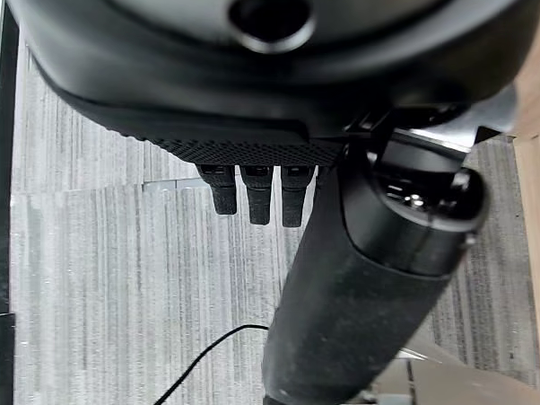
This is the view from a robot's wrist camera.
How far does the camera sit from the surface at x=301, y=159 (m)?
0.088 m

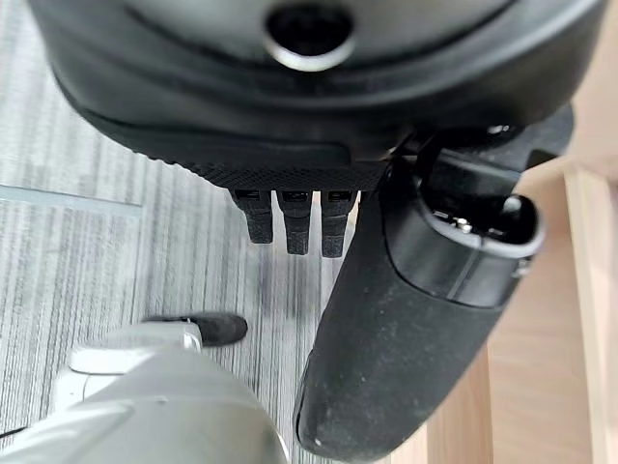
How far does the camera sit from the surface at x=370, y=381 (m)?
0.077 m

